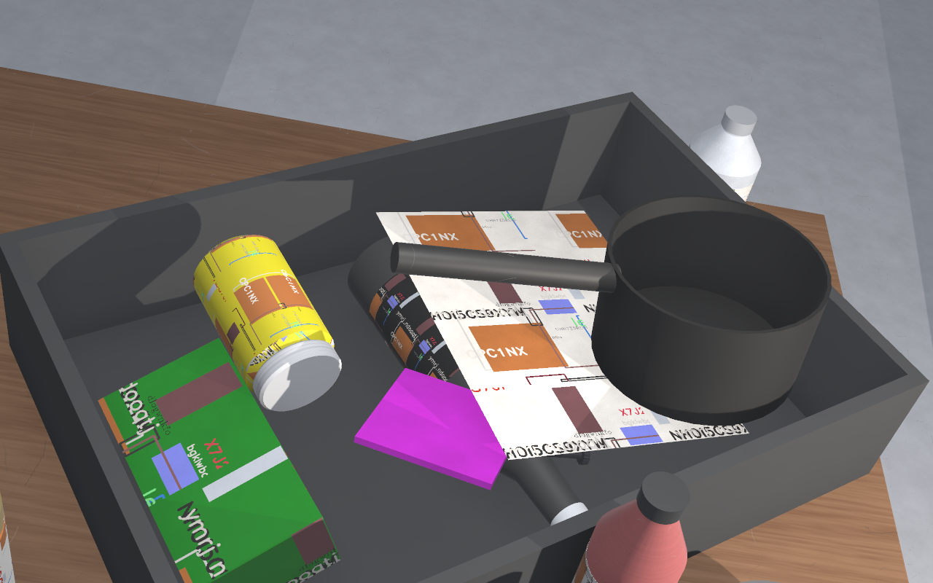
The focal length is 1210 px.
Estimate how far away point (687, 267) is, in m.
1.02
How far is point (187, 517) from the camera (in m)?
0.80
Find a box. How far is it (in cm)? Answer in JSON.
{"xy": [217, 474], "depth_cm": 82.0}
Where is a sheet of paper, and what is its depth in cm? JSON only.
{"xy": [533, 337], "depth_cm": 96.0}
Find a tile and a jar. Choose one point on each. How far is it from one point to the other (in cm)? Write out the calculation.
Tile: at (434, 429), depth ≈ 86.5 cm
Jar: at (267, 322), depth ≈ 84.9 cm
Gap across the image ≈ 14.0 cm
Depth gap = 86.5 − 84.9 = 1.6 cm
Straight-line distance = √(gap across the image² + depth gap²) = √(14.0² + 1.6²) = 14.1 cm
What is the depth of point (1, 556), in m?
0.75
